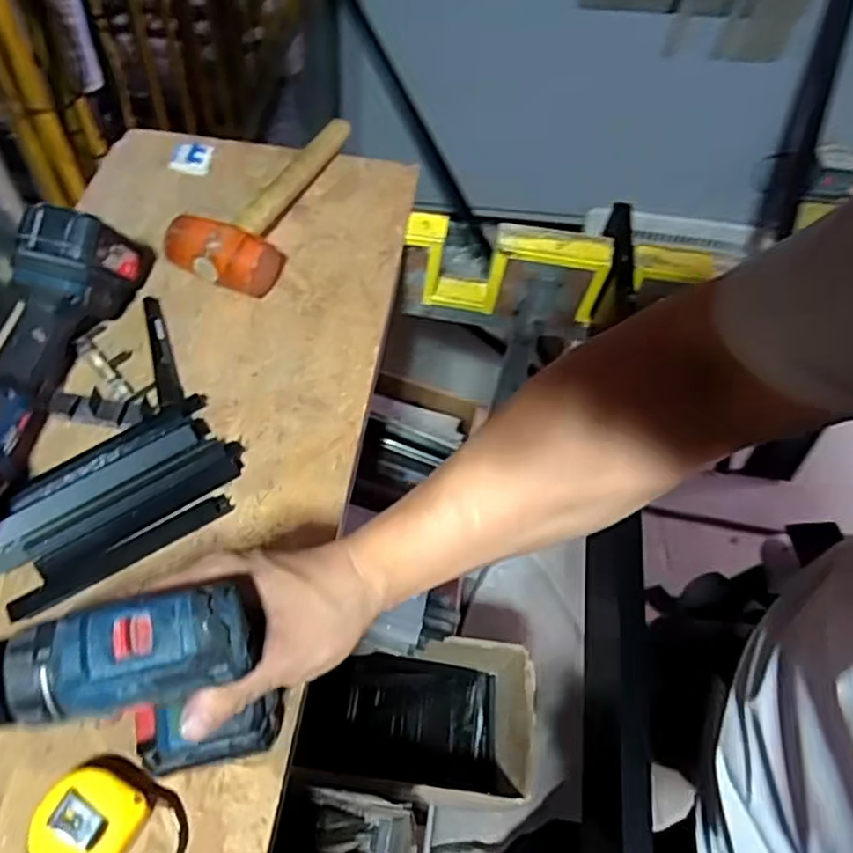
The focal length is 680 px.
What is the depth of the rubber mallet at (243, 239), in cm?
74.1
